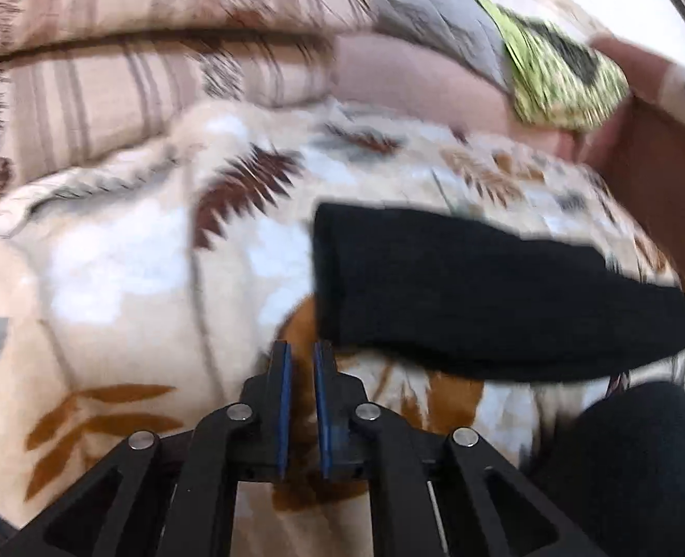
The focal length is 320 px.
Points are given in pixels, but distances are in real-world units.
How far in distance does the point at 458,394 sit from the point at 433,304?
0.05 m

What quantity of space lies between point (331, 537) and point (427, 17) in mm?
788

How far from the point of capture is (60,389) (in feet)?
0.32

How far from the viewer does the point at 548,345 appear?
0.559 feet

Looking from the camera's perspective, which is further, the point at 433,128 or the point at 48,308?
the point at 433,128

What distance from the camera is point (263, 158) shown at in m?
0.28

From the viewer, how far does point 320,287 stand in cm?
17.6

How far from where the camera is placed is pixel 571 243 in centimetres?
28.4

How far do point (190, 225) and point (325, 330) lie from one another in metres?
0.10

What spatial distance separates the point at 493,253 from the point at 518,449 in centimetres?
13.6

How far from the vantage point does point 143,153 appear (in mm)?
242

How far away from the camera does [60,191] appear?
17.9cm

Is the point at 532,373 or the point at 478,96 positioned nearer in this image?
the point at 532,373

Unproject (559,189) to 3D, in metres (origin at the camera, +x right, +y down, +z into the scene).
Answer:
(0.411, -0.156, 0.476)

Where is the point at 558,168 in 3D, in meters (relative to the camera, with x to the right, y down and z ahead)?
(0.516, -0.245, 0.588)

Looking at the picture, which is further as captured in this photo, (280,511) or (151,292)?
(151,292)

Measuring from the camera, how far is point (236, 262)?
0.16m

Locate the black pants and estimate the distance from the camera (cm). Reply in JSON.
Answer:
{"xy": [471, 285], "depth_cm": 18.6}
